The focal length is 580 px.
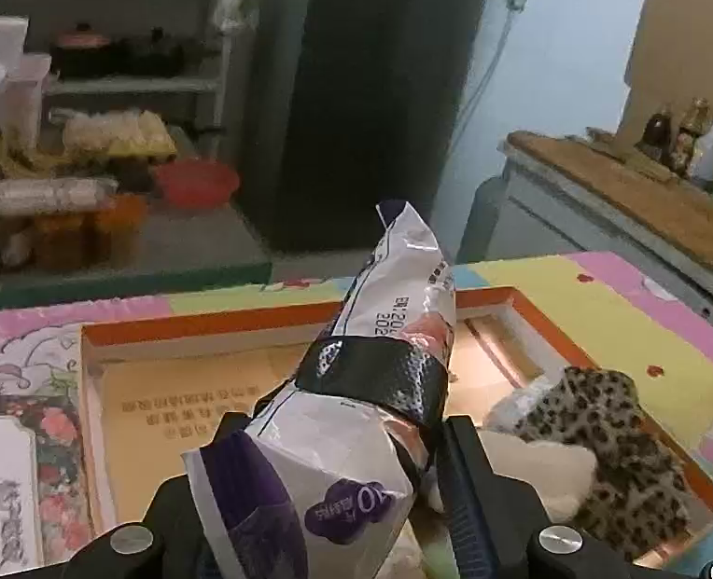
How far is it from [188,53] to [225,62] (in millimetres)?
150

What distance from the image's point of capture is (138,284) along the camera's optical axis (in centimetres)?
92.3

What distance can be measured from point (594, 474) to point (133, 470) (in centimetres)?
21.5

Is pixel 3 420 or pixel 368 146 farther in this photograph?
pixel 368 146

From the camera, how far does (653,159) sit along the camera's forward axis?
1.338 m

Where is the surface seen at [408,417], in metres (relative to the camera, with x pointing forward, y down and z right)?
(0.109, 0.025, 0.010)

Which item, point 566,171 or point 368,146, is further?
point 368,146

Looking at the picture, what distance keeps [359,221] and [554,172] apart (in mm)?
1186

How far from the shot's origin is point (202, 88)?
184.3cm

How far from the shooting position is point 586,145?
132.5 centimetres

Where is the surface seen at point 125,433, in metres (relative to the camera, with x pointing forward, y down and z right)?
(0.274, 0.074, -0.118)

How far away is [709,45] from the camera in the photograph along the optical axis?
124.0cm

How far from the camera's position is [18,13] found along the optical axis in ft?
5.163

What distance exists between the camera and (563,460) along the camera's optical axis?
23.3 cm

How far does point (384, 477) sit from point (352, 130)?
201.0cm

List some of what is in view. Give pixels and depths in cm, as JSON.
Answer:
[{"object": "orange-rimmed tray", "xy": [704, 483], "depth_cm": 27.0}, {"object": "colourful cartoon-print tabletop", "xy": [689, 332], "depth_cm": 48.0}]

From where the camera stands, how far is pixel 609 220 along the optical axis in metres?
1.030
